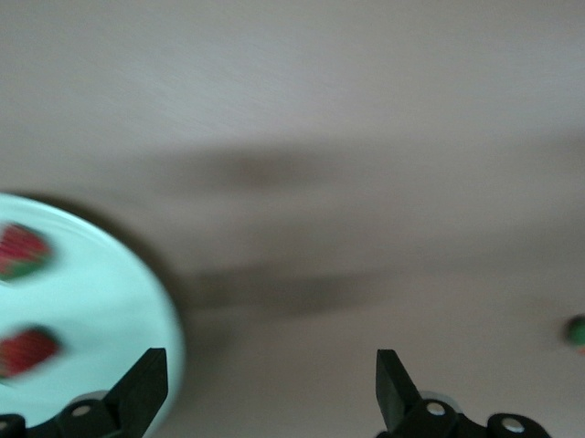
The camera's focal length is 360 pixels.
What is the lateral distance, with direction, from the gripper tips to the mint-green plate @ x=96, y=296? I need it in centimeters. 12.2cm to the left
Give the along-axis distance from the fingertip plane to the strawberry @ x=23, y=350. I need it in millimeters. About 54mm
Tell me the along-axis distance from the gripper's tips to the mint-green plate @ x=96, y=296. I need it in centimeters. About 7.1cm
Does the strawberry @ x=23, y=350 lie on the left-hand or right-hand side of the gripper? Left
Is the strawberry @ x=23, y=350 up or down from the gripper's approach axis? Down
